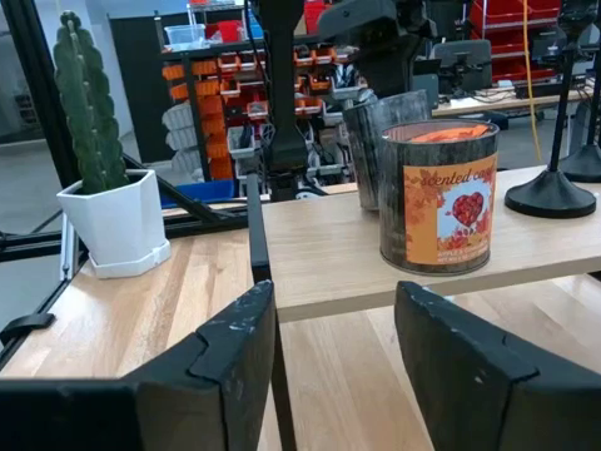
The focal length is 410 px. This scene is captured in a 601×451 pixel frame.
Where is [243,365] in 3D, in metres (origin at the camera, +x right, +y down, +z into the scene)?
(-0.010, 0.024, 0.070)

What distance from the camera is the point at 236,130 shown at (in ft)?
8.38

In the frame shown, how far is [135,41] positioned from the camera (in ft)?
12.57

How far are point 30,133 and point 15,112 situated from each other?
272mm

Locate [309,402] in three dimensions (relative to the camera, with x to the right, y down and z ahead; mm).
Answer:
(8, 162, 368)

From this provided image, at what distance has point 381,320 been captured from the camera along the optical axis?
1.537 feet

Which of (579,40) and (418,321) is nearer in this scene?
(418,321)

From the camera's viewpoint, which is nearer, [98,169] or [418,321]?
[418,321]

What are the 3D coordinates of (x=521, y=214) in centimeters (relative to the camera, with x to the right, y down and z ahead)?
(19.0, -0.9, 35.0)

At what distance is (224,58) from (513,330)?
2415 mm

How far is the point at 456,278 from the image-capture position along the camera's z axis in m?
0.27

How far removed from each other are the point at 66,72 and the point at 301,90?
1.86 metres

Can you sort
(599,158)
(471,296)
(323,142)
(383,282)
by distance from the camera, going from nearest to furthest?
1. (383,282)
2. (599,158)
3. (471,296)
4. (323,142)

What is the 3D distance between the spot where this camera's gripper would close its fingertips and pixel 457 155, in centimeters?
16.6

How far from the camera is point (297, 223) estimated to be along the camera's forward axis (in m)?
0.38

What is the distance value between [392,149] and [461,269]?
0.300 feet

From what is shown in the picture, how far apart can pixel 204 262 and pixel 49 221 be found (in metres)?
3.10

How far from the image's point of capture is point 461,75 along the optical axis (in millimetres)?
2753

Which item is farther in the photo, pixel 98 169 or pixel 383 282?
pixel 98 169

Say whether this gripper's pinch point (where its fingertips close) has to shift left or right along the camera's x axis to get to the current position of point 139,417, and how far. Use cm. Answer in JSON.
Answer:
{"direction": "left", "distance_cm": 2.3}

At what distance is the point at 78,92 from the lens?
55.5 centimetres

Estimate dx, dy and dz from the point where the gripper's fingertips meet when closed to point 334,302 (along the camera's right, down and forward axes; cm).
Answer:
(1.3, 3.0, 14.8)

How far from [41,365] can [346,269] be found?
383mm

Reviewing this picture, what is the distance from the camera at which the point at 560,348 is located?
39.9 centimetres

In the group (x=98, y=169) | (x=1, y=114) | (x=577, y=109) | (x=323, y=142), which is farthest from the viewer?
(x=1, y=114)

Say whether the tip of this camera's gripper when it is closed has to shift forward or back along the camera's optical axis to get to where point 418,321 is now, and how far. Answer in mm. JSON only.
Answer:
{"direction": "back", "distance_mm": 20}

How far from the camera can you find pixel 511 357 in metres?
0.07
